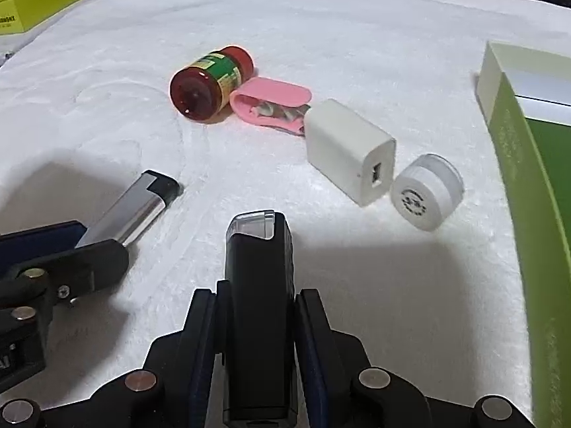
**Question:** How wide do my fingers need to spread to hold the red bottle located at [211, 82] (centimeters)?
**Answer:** ~3.3 cm

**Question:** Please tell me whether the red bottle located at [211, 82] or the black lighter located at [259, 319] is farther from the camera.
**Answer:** The red bottle

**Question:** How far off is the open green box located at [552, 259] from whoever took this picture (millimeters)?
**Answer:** ~108 mm

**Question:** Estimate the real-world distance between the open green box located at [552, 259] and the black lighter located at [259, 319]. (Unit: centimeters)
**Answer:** ~9.9 cm

